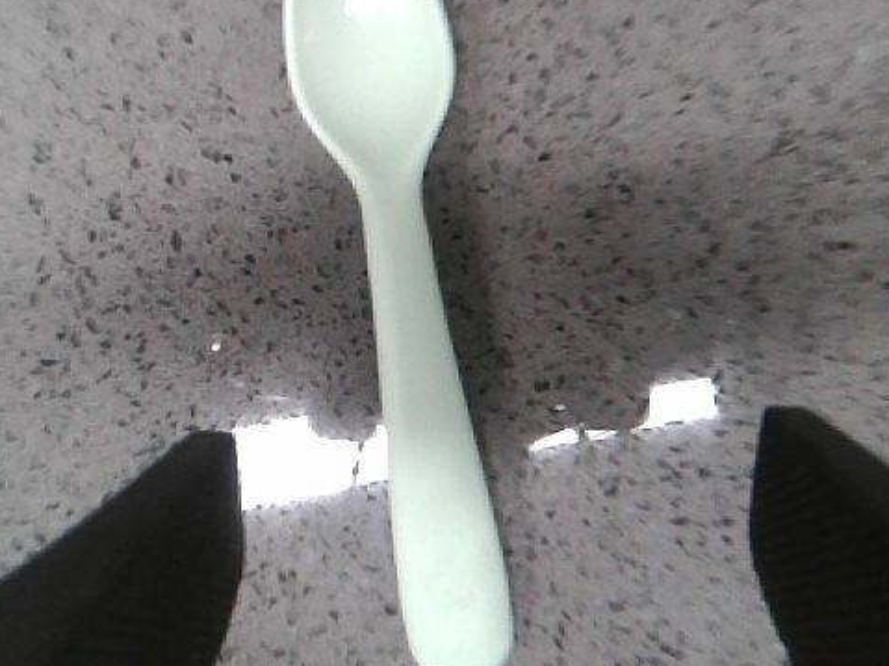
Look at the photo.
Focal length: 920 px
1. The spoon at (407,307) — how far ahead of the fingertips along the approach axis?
Around 2.8in.
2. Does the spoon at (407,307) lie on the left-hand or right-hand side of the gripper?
Left.
